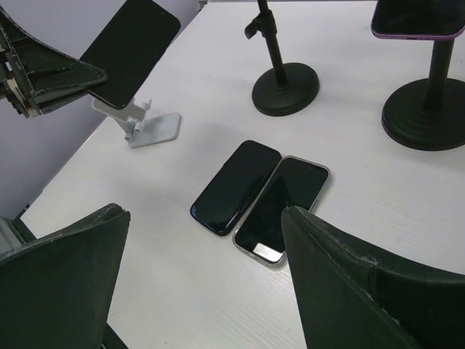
Input: Must the dark phone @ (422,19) go left or right to be in the horizontal centre of the picture?
Output: left
Input: Can you tell me whether moving the gripper 5.2 inches forward would leave its fingertips short of the dark phone?
Output: yes
